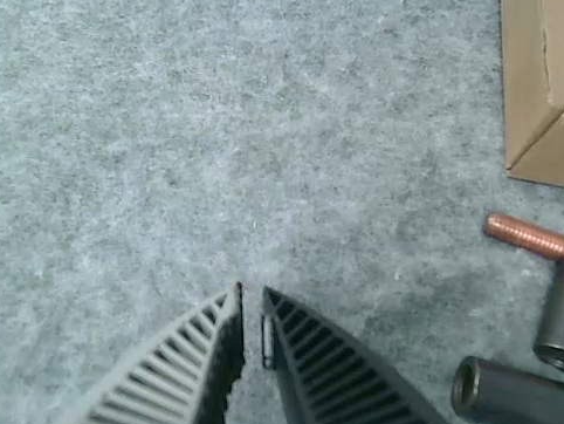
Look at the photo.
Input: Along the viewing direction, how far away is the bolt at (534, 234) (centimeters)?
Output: 18.8 cm
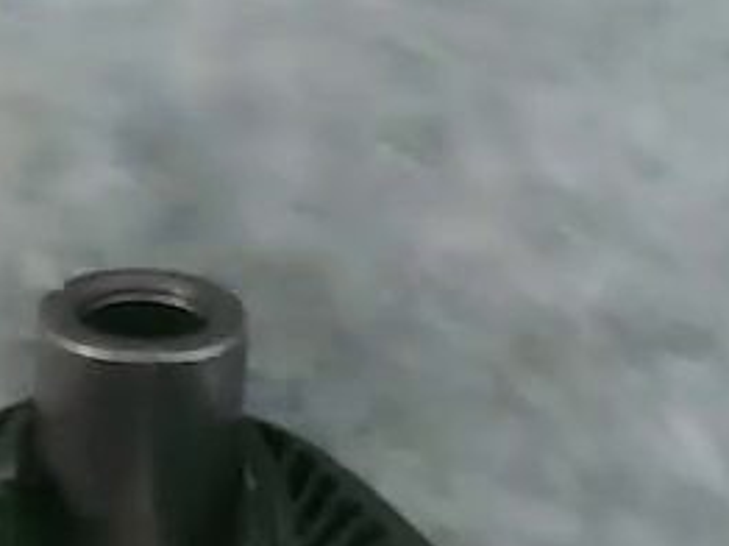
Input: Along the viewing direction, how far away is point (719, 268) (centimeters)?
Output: 13.5 cm
